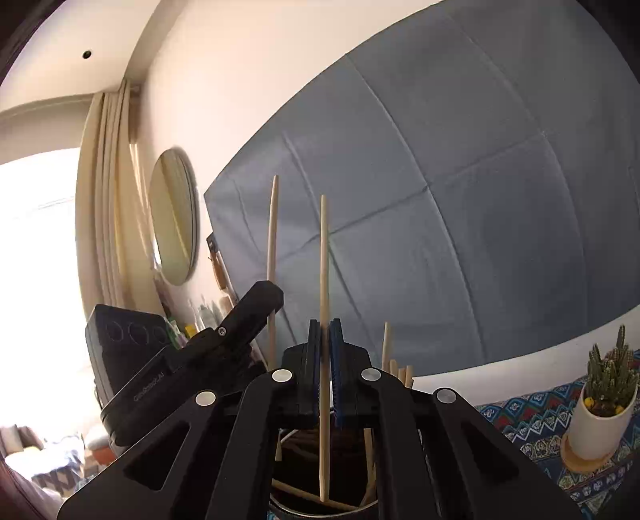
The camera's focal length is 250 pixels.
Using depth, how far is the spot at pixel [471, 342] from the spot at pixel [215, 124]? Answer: 32.8 inches
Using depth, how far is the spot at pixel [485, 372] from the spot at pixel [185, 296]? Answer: 41.5 inches
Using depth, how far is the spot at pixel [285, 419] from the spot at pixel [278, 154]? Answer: 20.2 inches
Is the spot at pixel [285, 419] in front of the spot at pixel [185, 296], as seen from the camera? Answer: yes
